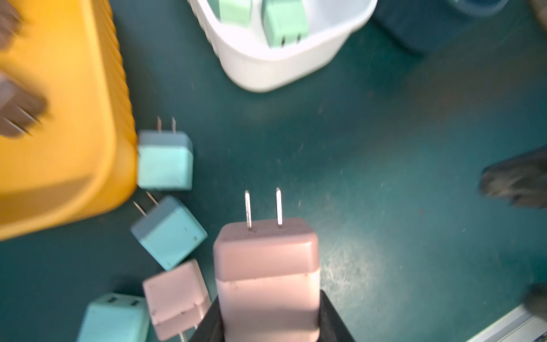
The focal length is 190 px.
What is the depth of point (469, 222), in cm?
22.8
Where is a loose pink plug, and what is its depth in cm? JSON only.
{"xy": [174, 299], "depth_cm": 15.3}
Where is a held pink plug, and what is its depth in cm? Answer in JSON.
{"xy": [266, 266], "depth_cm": 7.0}
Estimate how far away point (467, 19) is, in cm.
18.9
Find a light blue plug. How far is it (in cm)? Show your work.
Pixel: (163, 165)
Endpoints: (164, 190), (166, 131)
Span in the image = √((166 − 164)² + (190 − 131)²) = 59 px
Real span ≈ 4.8 cm
Distance from the camera = focal length × real span ÷ span in the image = 190 × 4.8 ÷ 59 = 15.5 cm
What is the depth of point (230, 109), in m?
0.20
